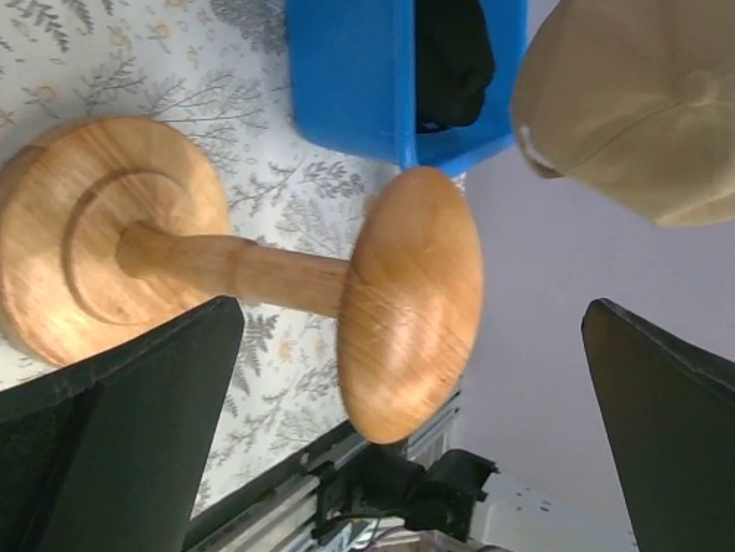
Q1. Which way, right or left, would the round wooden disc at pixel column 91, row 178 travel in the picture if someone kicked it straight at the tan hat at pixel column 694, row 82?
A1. Right

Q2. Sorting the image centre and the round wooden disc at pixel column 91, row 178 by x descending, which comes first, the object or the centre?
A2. The centre

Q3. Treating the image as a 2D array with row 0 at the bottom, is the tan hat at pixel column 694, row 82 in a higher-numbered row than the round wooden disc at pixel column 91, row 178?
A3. Yes

